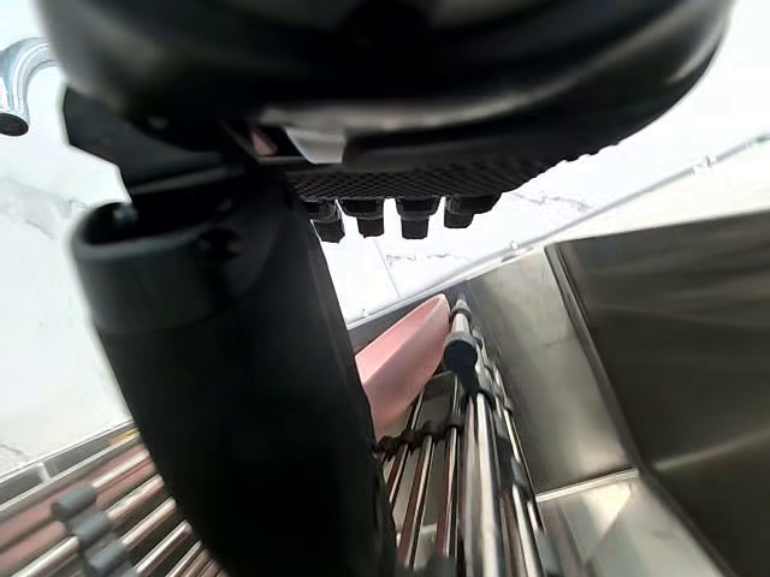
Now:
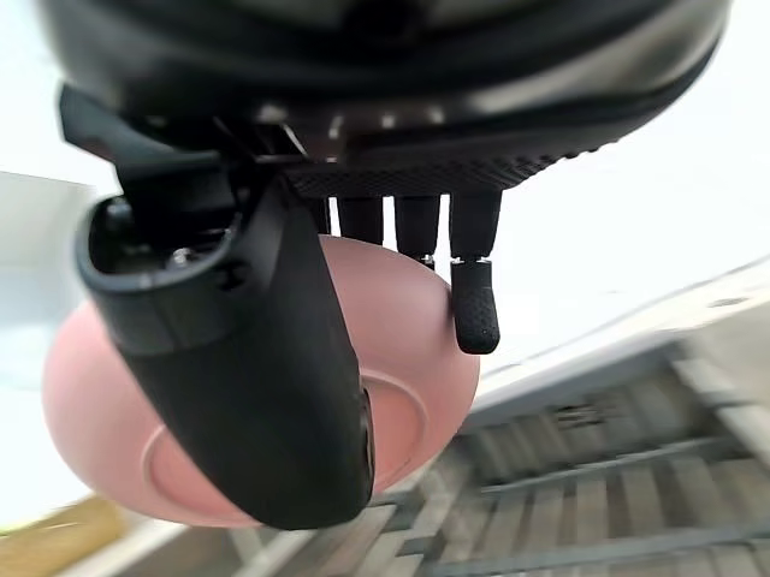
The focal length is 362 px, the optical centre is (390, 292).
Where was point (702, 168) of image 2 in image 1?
hidden
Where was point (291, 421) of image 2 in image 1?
on the gripper
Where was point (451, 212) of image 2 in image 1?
on the gripper
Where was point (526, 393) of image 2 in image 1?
hidden
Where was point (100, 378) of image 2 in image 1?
out of view
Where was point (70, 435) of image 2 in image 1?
out of view
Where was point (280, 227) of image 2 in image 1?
on the gripper
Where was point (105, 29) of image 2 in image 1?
on the gripper
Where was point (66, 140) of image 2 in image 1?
on the gripper
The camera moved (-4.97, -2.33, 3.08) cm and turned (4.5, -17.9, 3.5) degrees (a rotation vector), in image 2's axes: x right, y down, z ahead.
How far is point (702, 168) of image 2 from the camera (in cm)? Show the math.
Match in image 1: hidden, so can't triangulate
Depth ≈ 33.8 cm
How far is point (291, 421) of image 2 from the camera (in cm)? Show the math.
Match in image 1: it moves with the camera, so can't triangulate
Depth ≈ 5.8 cm
